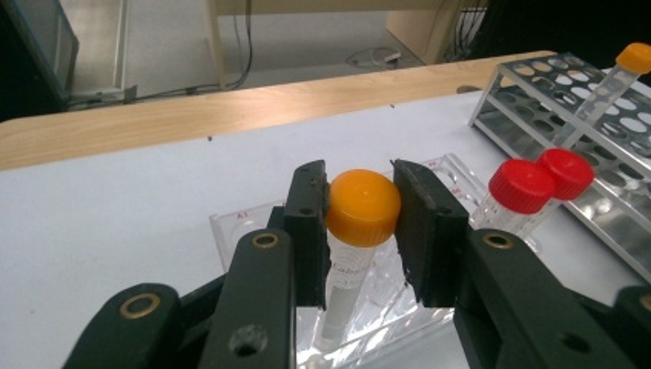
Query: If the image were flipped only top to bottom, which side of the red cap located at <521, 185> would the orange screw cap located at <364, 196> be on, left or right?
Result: left
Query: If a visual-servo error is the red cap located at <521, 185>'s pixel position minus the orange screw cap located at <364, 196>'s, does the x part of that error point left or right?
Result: right
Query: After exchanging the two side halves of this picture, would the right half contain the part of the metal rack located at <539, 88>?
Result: no
